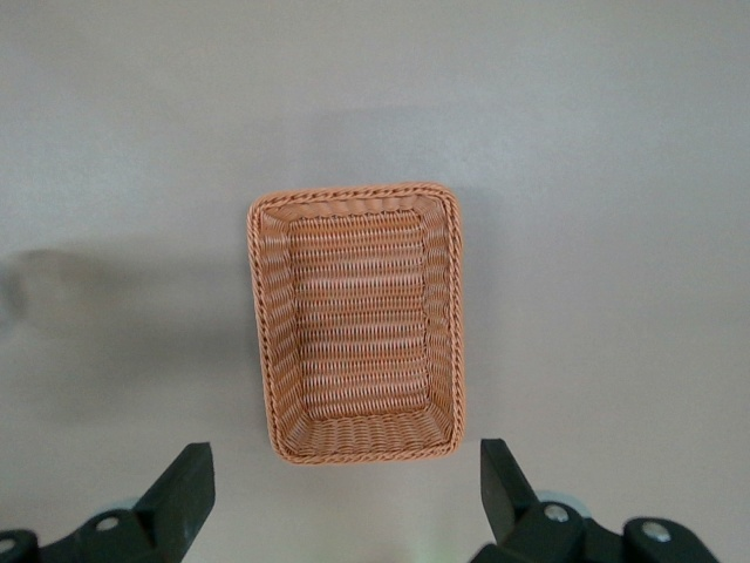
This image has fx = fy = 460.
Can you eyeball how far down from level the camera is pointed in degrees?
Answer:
80 degrees
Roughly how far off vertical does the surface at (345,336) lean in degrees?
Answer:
89 degrees
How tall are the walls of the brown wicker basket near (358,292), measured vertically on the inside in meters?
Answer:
0.06 meters
